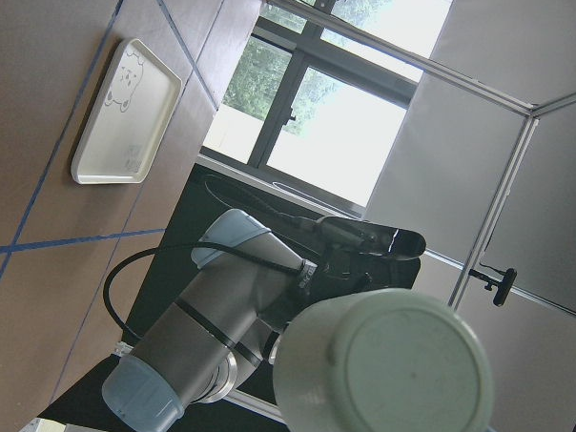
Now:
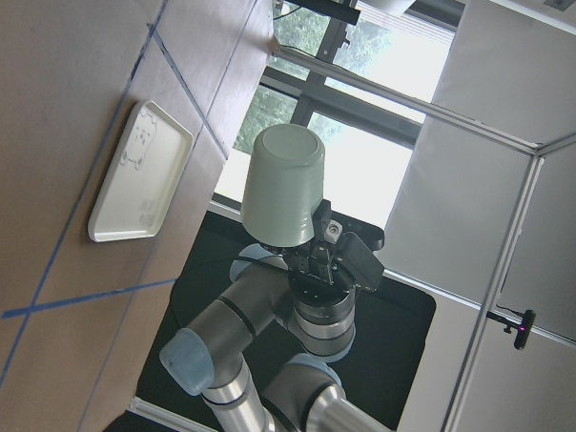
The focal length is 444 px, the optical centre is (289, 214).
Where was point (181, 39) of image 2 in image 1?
out of view
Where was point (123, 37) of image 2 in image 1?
out of view
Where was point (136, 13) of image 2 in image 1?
out of view
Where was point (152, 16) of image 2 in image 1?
out of view
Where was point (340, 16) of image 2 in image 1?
out of view
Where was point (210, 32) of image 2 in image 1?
out of view
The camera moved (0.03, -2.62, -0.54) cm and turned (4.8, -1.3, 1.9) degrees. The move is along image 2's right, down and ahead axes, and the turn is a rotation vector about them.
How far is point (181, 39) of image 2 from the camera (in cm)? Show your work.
In image 1: out of view, so can't triangulate
Depth by eye ≈ 58.8 cm
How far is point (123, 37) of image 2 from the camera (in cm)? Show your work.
In image 1: out of view, so can't triangulate
Depth by eye ≈ 46.3 cm
